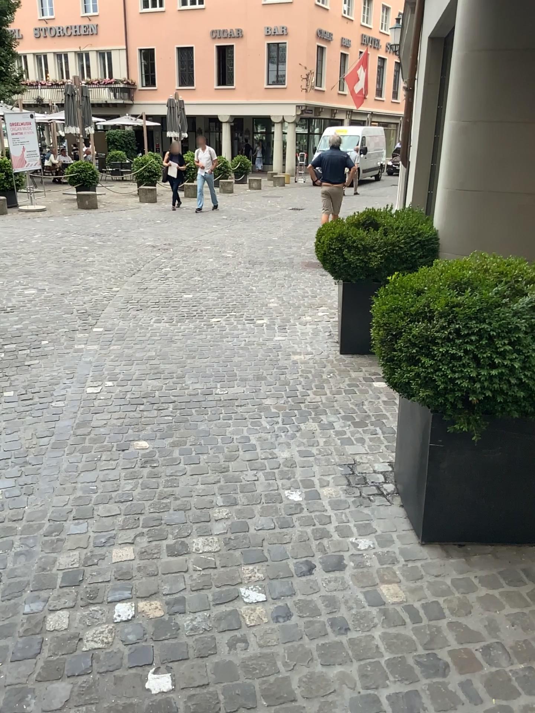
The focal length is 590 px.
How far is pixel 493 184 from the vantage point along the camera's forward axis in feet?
13.6

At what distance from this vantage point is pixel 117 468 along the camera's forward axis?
10.0 feet

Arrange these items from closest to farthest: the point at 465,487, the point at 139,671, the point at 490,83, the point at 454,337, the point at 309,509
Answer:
the point at 139,671, the point at 454,337, the point at 465,487, the point at 309,509, the point at 490,83

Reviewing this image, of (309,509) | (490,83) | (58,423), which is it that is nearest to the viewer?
(309,509)

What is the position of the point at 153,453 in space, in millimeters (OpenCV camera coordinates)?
(-611, 569, 3195)

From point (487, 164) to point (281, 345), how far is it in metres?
2.07

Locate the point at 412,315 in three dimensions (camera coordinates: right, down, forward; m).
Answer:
(0.55, -0.13, 2.24)

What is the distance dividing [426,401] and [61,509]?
1687 mm

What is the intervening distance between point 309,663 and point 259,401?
2109 millimetres

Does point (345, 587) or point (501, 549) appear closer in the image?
point (345, 587)

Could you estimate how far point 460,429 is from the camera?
2.19 metres

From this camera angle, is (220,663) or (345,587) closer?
(220,663)

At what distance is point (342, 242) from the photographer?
456cm

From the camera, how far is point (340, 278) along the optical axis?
4.67 metres

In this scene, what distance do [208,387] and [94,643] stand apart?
2.27 m

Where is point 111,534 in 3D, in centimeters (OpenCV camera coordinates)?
(-66, 79, 251)

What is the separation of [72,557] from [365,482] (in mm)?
1386

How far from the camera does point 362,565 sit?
7.59ft

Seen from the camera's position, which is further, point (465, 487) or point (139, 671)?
point (465, 487)

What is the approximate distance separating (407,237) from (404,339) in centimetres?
237

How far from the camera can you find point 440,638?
196 centimetres

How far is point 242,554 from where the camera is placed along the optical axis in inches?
93.9

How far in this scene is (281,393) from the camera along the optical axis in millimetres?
4004
